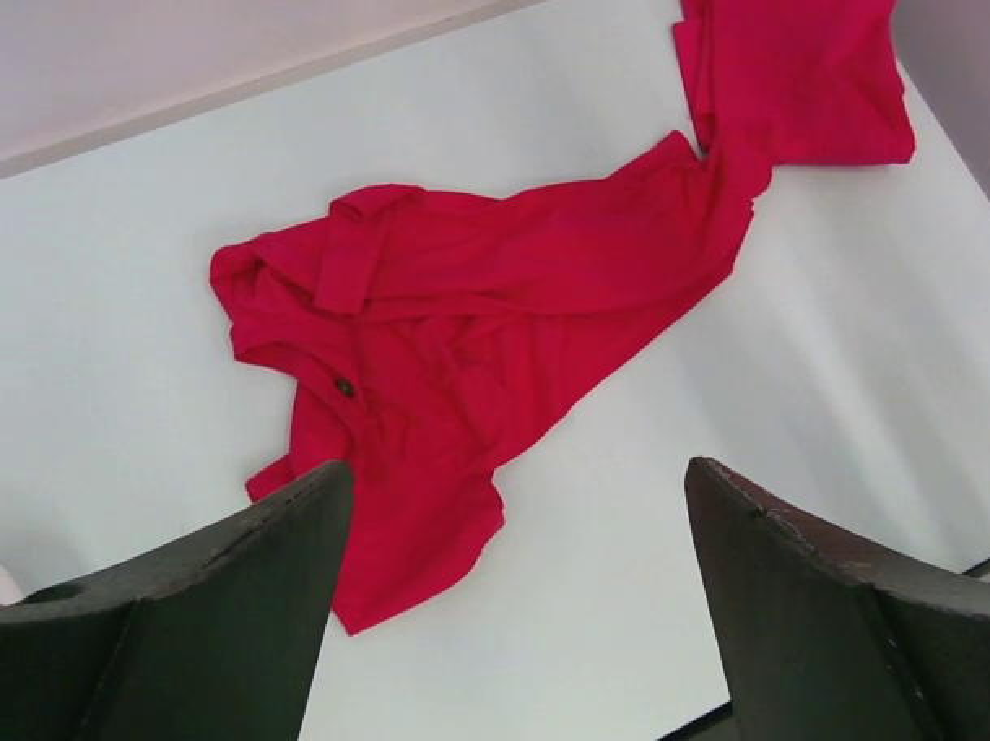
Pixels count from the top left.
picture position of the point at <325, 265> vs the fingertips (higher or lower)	Higher.
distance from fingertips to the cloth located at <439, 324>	17.3 inches.
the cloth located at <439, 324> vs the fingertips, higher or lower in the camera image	Higher.
